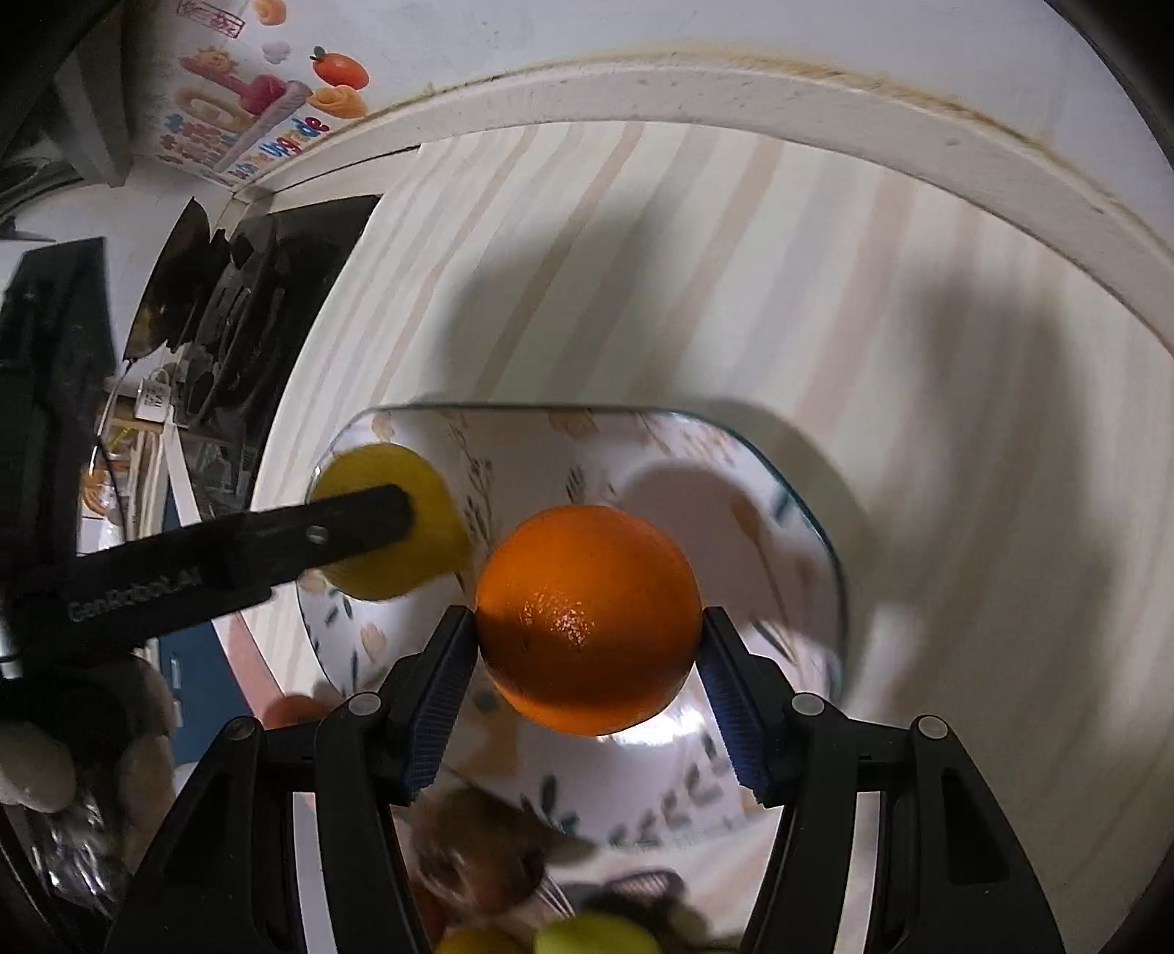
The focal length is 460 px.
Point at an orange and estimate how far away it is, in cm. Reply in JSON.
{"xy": [588, 601], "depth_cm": 9.5}
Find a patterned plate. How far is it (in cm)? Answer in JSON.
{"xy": [654, 783], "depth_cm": 14.3}
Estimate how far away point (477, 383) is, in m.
0.217
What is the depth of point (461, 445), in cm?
19.4
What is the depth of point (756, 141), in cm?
15.9
